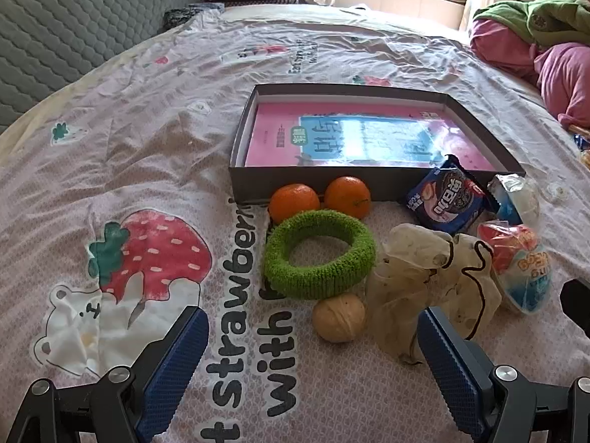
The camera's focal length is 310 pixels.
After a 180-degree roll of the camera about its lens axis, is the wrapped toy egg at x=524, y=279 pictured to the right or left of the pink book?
left

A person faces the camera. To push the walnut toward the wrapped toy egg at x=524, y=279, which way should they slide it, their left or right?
left

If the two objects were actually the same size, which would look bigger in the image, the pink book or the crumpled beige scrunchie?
the crumpled beige scrunchie

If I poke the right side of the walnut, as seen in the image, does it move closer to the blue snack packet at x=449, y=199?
no

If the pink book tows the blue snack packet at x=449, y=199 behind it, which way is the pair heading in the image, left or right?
left

